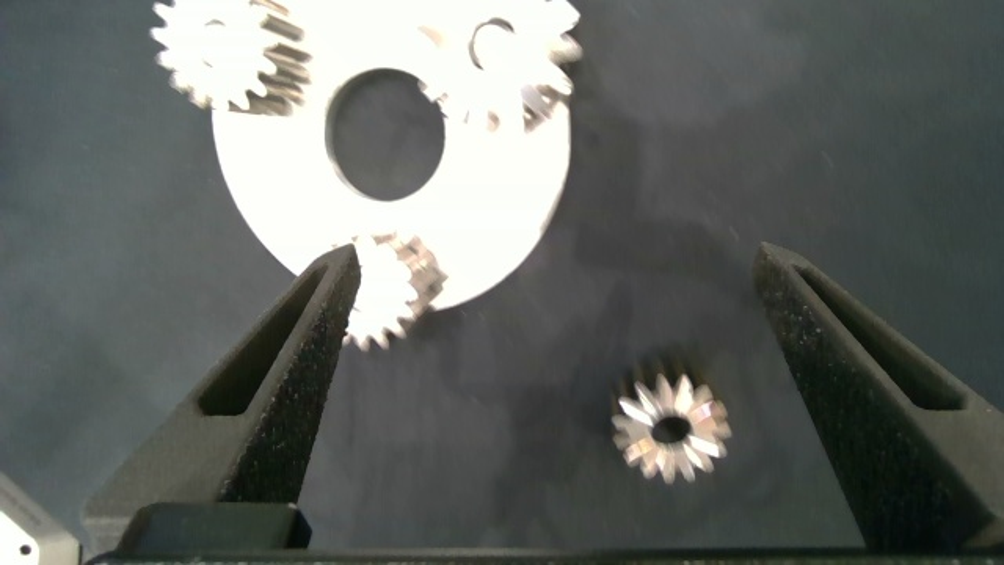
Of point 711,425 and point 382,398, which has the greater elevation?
It's point 711,425.
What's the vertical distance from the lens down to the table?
It's 19.9cm up.
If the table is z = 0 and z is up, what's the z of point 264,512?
Its height is 15.1cm.
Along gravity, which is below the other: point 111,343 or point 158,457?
Point 111,343 is lower.
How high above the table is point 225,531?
It's 15.4cm up.
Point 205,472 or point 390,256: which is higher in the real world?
It's point 205,472.
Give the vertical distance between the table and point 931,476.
Its height is 13.2cm.
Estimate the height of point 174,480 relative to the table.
It's 14.8cm up.
